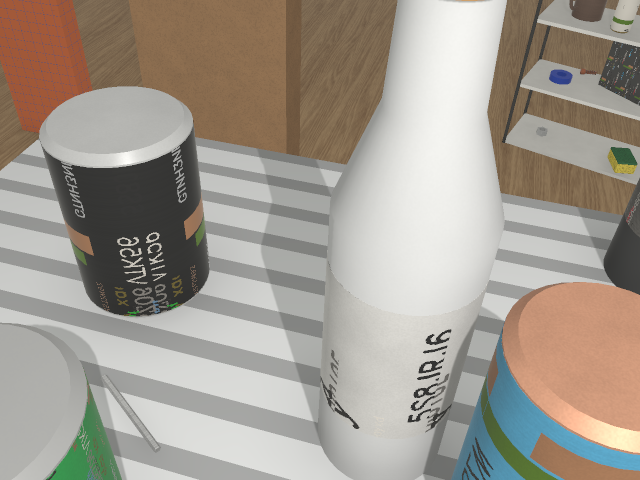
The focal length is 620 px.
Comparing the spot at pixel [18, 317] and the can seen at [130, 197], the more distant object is the spot at pixel [18, 317].
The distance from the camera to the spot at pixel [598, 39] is 2.735 m.
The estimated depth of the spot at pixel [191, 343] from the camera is 0.342 m.
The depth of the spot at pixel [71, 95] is 1.866 m.
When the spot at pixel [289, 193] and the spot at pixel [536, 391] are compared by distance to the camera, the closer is the spot at pixel [536, 391].
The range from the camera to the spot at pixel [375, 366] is 0.229 m.
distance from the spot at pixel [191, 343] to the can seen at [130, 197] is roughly 0.092 m
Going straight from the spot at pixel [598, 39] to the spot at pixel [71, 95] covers 2.199 m.
